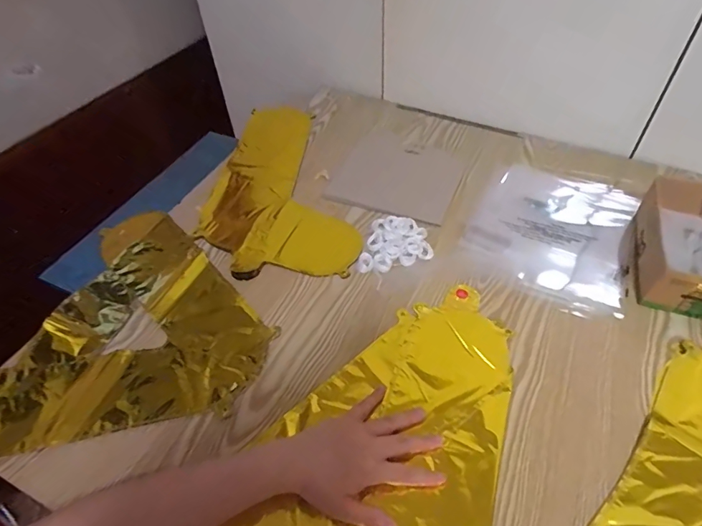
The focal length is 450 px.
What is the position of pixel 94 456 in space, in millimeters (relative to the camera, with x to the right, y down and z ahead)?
(-265, 199, 468)

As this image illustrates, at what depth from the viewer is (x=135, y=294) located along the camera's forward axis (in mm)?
607

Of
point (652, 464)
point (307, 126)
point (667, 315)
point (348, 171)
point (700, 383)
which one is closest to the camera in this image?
point (652, 464)

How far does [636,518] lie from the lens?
1.314 ft

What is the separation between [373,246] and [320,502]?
337 millimetres

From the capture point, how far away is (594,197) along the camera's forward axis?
71.6cm

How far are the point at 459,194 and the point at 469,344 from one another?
0.28 meters

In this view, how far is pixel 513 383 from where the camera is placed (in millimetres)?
495

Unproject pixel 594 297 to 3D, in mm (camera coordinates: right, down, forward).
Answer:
(313, 44, 570)

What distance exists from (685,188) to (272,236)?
1.918 ft

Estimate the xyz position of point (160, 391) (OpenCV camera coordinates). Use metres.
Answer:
(-0.216, 0.146, 0.514)

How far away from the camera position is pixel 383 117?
0.87m

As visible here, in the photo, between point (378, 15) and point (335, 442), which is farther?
point (378, 15)

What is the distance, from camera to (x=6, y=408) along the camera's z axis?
506 mm

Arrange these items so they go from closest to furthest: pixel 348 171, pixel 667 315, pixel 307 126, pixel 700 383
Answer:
pixel 700 383 → pixel 667 315 → pixel 348 171 → pixel 307 126

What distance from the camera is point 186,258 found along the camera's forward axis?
646 mm

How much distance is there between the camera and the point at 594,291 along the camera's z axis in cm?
57.7

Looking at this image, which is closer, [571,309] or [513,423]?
[513,423]

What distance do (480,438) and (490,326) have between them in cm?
14.3

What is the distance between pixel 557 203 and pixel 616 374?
0.29 meters

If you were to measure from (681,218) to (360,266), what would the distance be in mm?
458

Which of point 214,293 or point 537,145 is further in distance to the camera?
point 537,145

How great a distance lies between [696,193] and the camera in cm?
60.7
